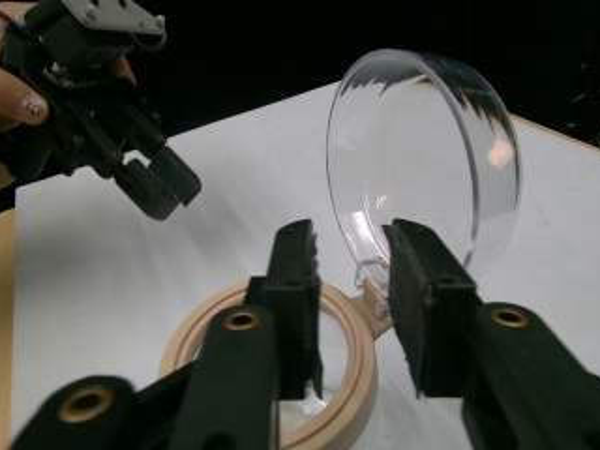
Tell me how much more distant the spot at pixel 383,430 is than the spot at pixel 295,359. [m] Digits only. 0.133
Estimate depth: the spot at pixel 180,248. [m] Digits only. 0.344
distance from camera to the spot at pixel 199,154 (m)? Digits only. 0.467
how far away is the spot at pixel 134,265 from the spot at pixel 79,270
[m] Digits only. 0.046
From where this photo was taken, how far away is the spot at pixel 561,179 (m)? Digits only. 0.346
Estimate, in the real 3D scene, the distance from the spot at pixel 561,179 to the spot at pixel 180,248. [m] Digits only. 0.334
